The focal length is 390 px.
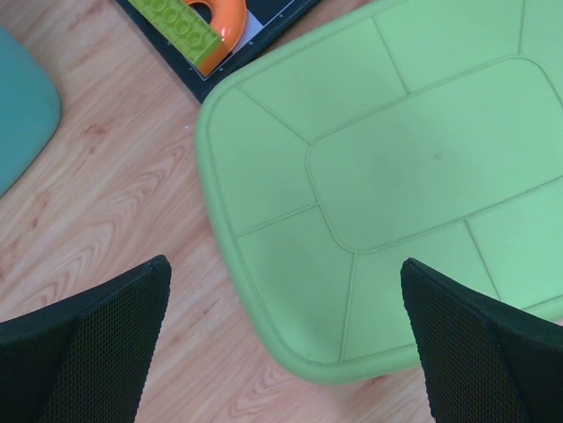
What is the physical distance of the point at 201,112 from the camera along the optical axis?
27.7cm

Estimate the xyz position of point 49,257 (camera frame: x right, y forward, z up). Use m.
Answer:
(-0.232, 0.387, -0.046)

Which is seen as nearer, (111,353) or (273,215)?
(111,353)

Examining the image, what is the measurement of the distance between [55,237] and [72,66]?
7.02 inches

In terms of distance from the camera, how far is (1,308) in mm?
392

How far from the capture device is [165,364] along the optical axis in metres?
0.352

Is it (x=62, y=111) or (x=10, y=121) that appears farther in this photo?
(x=62, y=111)

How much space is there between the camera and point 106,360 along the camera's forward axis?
3.88 inches

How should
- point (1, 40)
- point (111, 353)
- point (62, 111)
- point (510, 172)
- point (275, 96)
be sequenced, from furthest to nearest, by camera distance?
1. point (62, 111)
2. point (1, 40)
3. point (275, 96)
4. point (510, 172)
5. point (111, 353)

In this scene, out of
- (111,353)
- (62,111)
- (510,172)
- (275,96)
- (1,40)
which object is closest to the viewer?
(111,353)

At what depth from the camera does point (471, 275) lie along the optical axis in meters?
0.235

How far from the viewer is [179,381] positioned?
13.70 inches

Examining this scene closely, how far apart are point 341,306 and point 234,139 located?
0.441ft

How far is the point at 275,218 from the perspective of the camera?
0.260 meters

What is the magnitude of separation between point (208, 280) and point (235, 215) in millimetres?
113

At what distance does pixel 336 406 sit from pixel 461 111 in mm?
249

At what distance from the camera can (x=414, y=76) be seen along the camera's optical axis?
25.5 cm

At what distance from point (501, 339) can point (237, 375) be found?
29.7 centimetres

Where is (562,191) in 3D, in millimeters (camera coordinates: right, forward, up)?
(171, 231, 12)

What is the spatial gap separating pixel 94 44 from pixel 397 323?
39.6 centimetres

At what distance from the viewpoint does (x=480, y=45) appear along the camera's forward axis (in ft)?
0.818

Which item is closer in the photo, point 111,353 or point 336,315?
point 111,353

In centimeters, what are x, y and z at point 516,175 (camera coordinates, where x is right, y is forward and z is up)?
(14.6, 23.7, 2.3)
